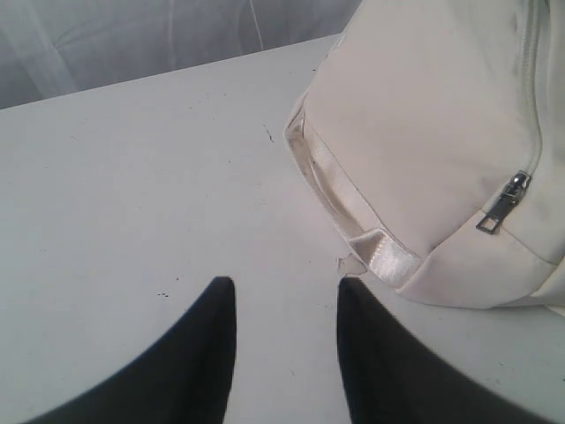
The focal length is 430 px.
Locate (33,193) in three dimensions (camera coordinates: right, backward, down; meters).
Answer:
(-0.255, -0.454, 0.001)

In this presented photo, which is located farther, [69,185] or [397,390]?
[69,185]

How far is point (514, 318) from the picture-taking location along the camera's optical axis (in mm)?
266

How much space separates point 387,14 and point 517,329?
226 millimetres

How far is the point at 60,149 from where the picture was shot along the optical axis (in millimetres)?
527

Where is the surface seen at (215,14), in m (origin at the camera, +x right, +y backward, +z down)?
(-0.103, -0.690, -0.280)

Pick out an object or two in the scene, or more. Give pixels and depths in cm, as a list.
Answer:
- bag (424, 133): 28.7 cm

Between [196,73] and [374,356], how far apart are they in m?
0.634

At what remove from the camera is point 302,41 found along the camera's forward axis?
0.755 metres

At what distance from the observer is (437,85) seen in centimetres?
27.8

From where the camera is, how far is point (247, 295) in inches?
12.09

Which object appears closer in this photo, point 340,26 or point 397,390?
point 397,390

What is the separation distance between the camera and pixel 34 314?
319 millimetres

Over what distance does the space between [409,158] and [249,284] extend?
0.468 ft

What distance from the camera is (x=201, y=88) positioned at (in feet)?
2.045

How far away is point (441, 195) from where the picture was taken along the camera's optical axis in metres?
0.272

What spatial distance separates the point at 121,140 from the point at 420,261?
1.294 feet

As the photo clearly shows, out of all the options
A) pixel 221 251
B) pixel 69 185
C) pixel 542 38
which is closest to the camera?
pixel 542 38
